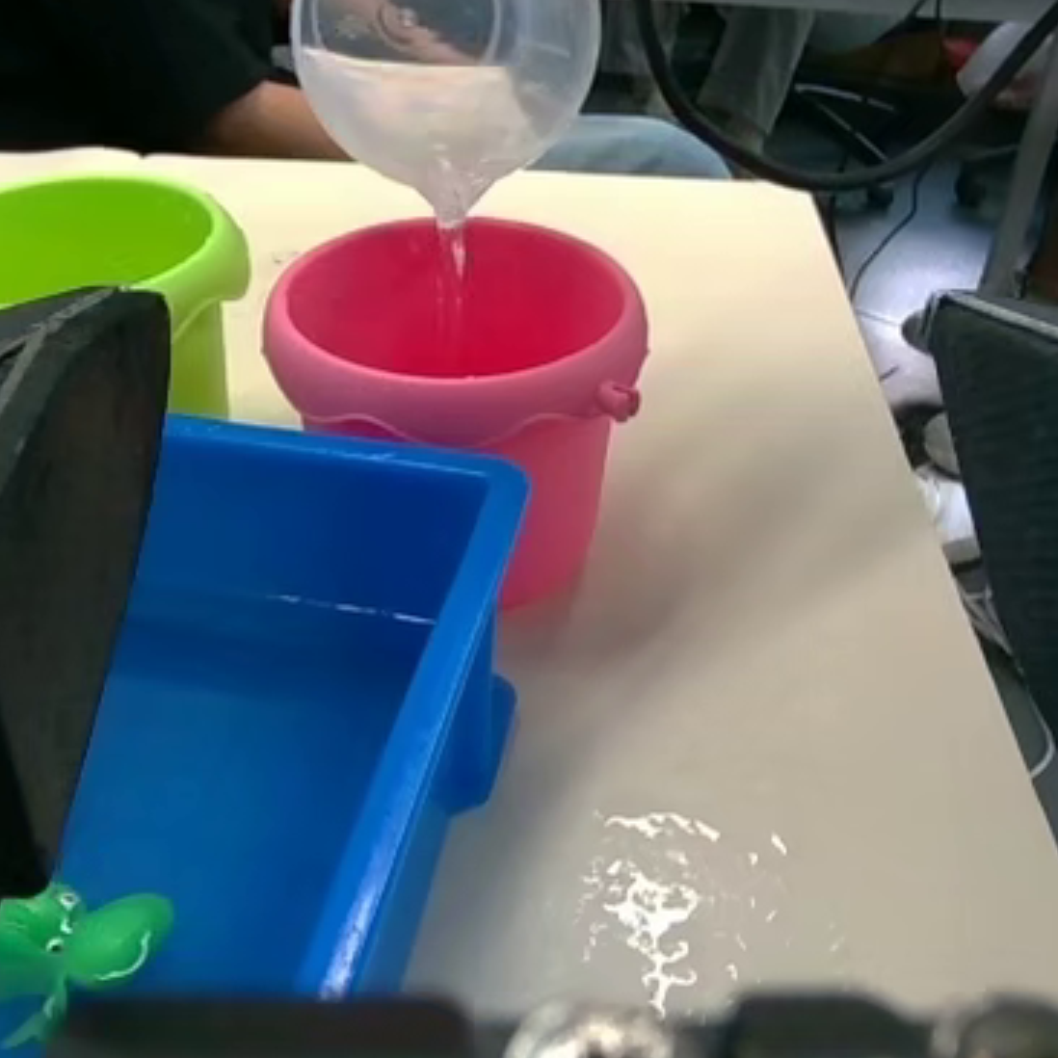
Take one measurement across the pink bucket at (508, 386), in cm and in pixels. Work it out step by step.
True span ≈ 11.2 cm
Endpoints: (343, 238), (603, 471)
Span in the image = √((603 - 343)² + (471 - 238)²) = 349 px
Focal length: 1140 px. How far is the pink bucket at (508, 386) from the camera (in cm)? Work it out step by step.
Distance from the camera = focal length × true span / span in the image = 1140 × 11.2 / 349 = 36.6 cm
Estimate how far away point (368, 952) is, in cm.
18.0
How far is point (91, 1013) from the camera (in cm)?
4.7
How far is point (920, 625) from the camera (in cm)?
34.8
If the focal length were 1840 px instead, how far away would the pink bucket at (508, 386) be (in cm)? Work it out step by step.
Distance from the camera = focal length × true span / span in the image = 1840 × 11.2 / 349 = 59.0 cm
